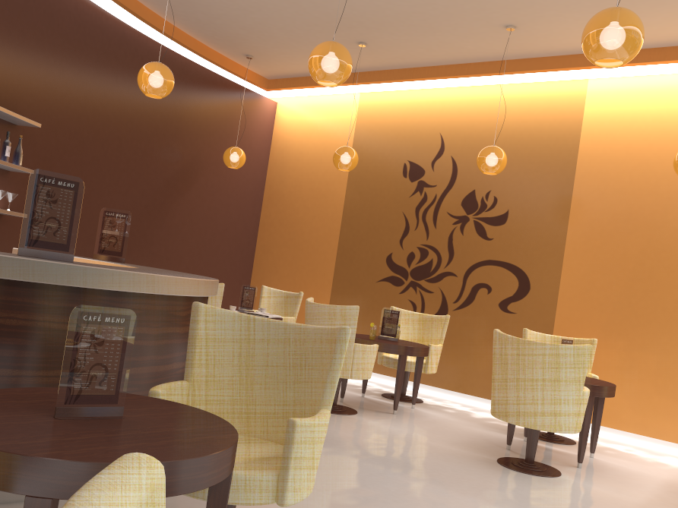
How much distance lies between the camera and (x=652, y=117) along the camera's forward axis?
725cm

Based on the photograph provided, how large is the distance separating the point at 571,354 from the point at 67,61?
5658mm

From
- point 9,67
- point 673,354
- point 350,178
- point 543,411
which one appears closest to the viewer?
point 543,411

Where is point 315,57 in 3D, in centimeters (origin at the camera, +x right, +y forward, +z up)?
(-16, 444, 129)

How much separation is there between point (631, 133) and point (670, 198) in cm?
84

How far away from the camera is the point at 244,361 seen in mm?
2998

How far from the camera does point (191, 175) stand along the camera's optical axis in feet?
29.6

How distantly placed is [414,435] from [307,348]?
3.12 metres

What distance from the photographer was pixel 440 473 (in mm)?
4601

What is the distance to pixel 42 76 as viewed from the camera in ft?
21.8

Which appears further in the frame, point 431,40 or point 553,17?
point 431,40

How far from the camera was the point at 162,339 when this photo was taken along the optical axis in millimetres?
3545

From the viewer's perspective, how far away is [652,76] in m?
7.30

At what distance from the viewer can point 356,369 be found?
240 inches

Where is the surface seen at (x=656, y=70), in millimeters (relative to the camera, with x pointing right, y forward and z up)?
(3324, 7179, 1918)

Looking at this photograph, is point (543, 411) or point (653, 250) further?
point (653, 250)

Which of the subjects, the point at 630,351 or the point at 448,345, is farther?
the point at 448,345

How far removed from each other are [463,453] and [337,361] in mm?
2979

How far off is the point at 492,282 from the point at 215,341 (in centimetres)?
559

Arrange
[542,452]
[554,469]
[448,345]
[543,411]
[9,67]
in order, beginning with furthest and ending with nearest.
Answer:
[448,345]
[9,67]
[542,452]
[554,469]
[543,411]

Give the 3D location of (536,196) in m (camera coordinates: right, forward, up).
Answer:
(2.28, 7.86, 0.67)

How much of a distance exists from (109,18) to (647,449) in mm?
7288

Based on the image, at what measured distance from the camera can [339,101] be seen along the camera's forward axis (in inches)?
381
